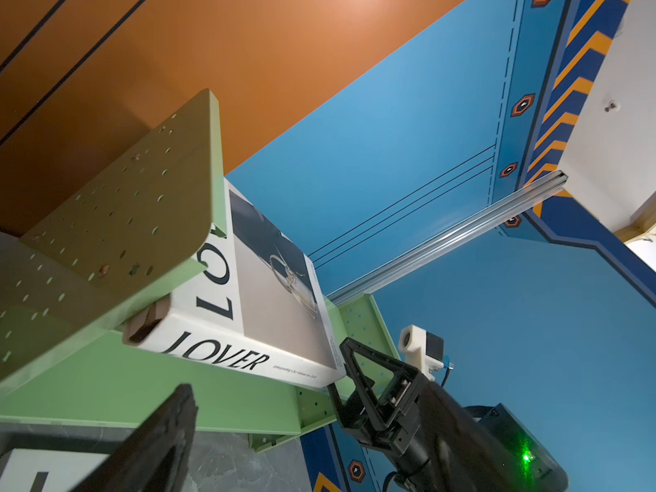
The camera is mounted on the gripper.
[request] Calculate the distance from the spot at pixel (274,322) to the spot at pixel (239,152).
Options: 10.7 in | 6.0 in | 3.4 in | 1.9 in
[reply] 10.7 in
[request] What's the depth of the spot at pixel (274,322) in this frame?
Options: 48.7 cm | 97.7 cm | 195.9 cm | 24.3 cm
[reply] 24.3 cm
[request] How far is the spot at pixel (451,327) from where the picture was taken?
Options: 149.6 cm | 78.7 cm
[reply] 78.7 cm
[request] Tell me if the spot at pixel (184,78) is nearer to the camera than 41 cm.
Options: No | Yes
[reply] Yes
